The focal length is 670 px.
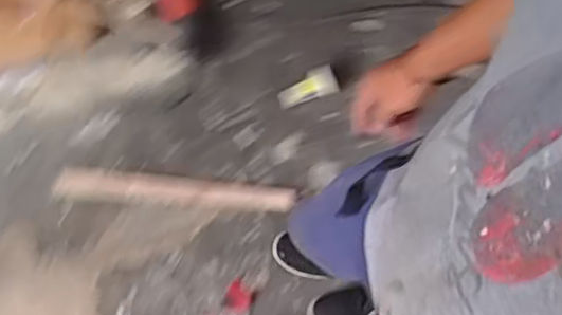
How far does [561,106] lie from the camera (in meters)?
0.30

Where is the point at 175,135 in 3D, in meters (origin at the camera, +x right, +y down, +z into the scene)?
(-0.235, -0.048, 1.480)

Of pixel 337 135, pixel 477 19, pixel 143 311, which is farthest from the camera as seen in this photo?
pixel 337 135

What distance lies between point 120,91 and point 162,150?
0.637 ft

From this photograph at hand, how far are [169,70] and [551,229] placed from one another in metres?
1.35

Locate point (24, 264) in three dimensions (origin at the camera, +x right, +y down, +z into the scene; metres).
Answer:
(-0.529, 0.222, 1.353)

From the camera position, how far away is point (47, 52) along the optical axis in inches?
62.21

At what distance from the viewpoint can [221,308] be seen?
1.38m

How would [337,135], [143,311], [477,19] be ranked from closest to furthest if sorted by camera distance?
[477,19]
[143,311]
[337,135]

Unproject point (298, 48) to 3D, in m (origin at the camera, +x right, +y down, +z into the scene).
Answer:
(0.041, -0.254, 1.578)

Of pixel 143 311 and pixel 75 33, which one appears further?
pixel 75 33

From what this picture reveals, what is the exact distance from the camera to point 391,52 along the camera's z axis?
1.62 metres

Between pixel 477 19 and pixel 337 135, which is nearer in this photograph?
pixel 477 19

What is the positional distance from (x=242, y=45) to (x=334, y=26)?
232 millimetres

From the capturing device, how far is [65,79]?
4.957ft

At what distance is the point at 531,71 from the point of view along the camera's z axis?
1.063ft

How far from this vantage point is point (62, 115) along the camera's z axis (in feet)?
4.95

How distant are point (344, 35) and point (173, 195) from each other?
567mm

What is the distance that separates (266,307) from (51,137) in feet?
2.01

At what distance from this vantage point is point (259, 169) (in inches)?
58.65

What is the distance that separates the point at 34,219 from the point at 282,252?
0.53 m

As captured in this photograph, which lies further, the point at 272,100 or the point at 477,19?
the point at 272,100

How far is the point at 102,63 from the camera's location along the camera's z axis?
60.46 inches
